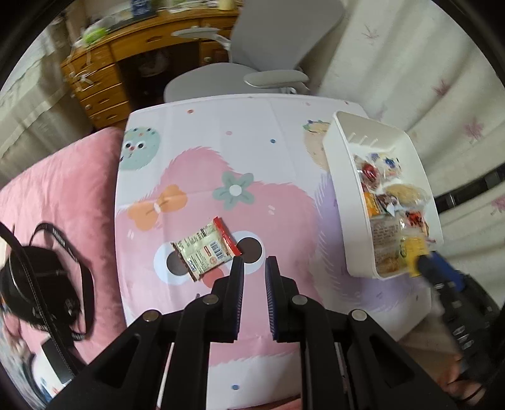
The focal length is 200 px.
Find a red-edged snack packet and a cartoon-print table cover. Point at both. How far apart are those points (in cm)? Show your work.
Red-edged snack packet: pixel (207, 249), depth: about 29.9 cm
Cartoon-print table cover: pixel (205, 126), depth: about 38.0 cm
Difference across the image: about 24.3 cm
Depth difference = 38.0 - 29.9 = 8.1 cm
Total distance = sqrt(difference across the image^2 + depth difference^2) = sqrt(24.3^2 + 8.1^2) = 25.6 cm
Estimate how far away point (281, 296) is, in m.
0.080
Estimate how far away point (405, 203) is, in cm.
32.3
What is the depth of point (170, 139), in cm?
36.1
